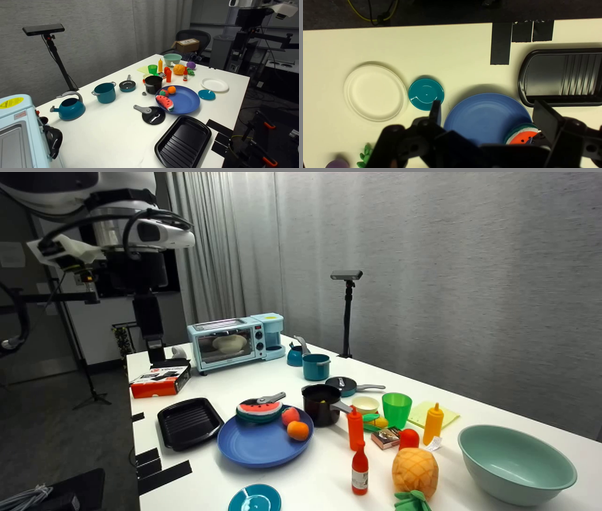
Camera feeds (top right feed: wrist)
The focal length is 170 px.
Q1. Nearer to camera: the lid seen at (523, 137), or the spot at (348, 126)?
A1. the lid seen at (523, 137)

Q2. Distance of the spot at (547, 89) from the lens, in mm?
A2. approximately 472 mm

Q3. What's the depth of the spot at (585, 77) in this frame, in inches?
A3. approximately 18.1 in

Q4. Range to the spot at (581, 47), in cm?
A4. approximately 44.3 cm

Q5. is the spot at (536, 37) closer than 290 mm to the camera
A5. no

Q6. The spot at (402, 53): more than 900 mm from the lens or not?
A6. no

